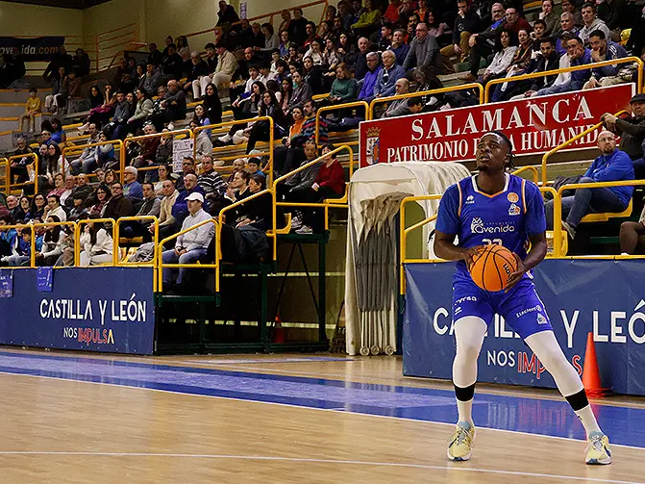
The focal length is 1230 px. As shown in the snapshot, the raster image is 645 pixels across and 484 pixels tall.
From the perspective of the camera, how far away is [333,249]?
19.8 m

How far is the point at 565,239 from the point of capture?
41.5 ft

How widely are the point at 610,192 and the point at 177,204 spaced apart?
26.6 ft

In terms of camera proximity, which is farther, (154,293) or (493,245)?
(154,293)

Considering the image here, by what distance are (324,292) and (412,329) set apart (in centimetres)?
566

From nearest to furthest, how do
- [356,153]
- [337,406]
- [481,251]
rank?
[481,251], [337,406], [356,153]

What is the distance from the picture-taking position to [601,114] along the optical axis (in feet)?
49.6

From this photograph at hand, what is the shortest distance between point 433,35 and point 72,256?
23.0ft

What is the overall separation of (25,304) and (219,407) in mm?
10678

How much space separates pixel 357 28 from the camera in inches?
996

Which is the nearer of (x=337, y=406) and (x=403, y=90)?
(x=337, y=406)

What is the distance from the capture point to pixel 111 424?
31.4 feet

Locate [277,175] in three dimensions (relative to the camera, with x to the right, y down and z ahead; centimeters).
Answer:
(-72, -106, 1983)

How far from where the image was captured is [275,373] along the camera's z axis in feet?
48.7

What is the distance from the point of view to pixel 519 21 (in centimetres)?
1991

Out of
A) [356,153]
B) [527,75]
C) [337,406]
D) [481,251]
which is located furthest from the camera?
[356,153]

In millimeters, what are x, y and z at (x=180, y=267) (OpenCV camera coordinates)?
(-2003, 352, 17511)

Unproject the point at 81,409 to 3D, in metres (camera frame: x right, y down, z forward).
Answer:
(-2.08, 1.45, 10.78)

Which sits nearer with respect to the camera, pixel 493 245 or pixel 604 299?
pixel 493 245

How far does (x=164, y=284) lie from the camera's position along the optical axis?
58.7ft

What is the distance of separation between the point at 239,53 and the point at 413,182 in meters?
13.5

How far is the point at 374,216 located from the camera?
17.5 meters

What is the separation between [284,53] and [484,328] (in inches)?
784
